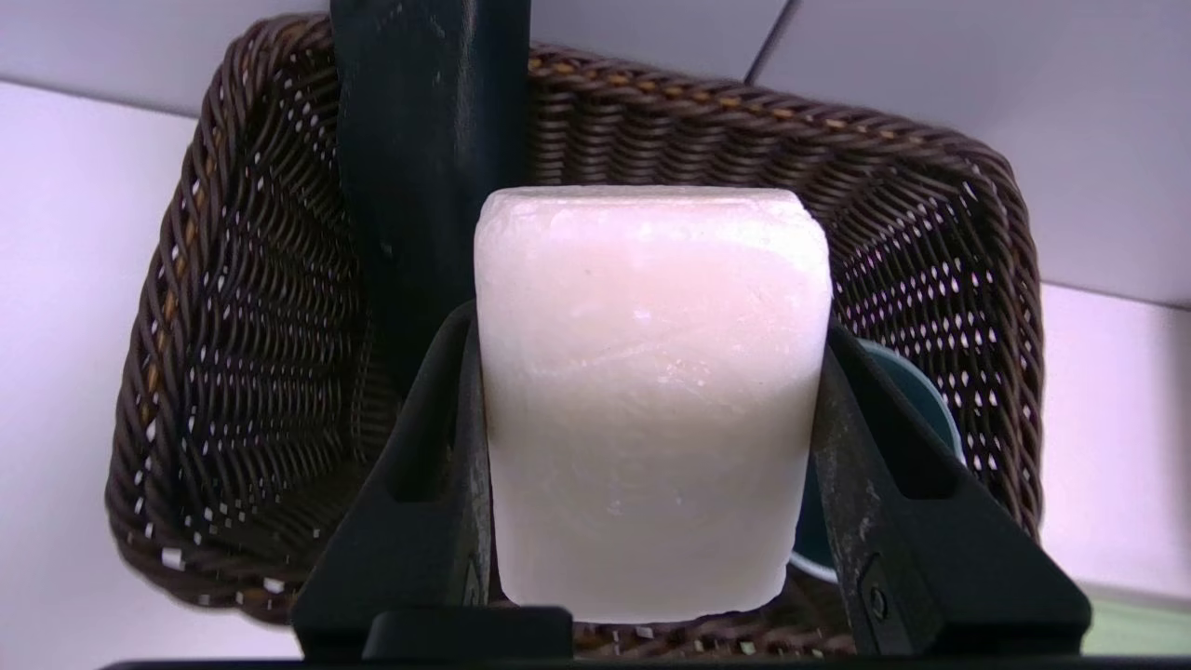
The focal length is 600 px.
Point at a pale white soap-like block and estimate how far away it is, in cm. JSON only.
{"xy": [655, 285], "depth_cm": 10.3}
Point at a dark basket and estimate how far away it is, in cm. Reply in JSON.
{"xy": [258, 406], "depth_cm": 22.0}
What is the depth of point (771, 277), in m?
0.104
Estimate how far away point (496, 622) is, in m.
0.064
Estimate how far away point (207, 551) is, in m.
0.174
